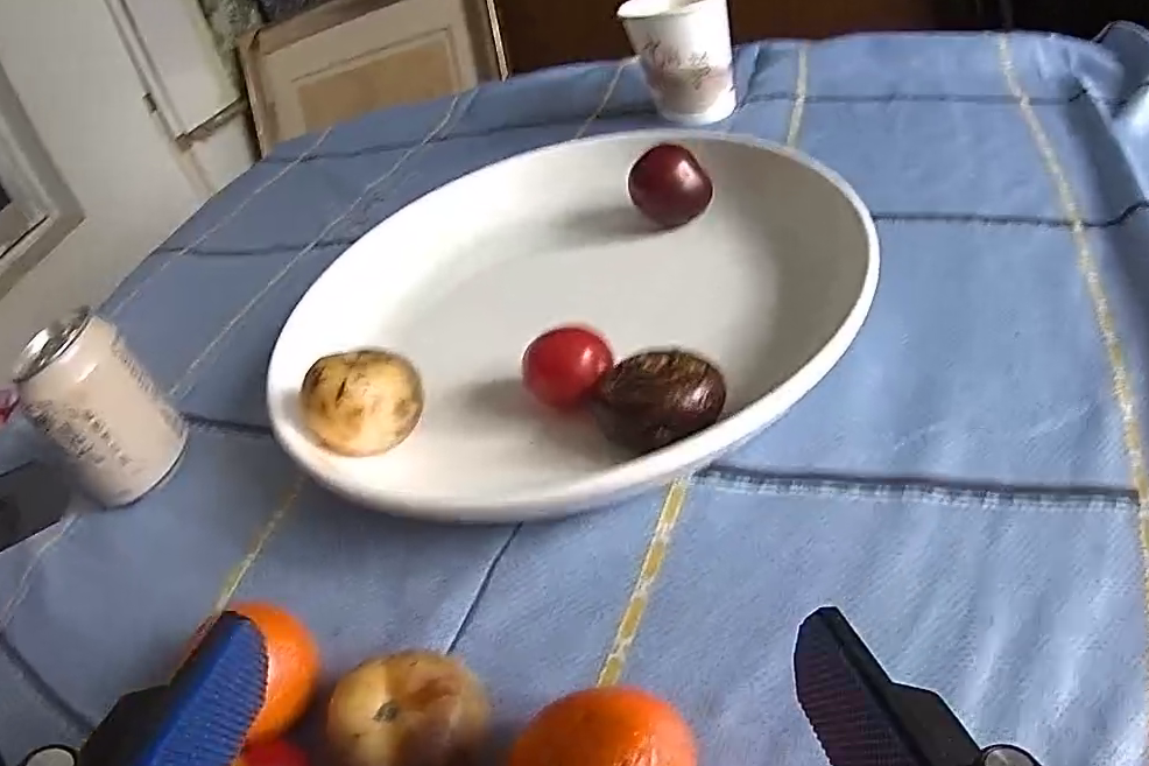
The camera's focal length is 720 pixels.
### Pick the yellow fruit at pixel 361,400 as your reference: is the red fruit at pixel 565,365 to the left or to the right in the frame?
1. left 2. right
2.

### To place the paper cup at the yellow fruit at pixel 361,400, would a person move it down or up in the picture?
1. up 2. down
2.

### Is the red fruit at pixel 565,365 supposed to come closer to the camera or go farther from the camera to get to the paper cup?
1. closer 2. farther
2.

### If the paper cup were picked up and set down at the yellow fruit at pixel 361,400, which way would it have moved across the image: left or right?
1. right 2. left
2.

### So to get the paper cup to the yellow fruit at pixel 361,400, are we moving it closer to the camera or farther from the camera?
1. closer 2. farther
1.

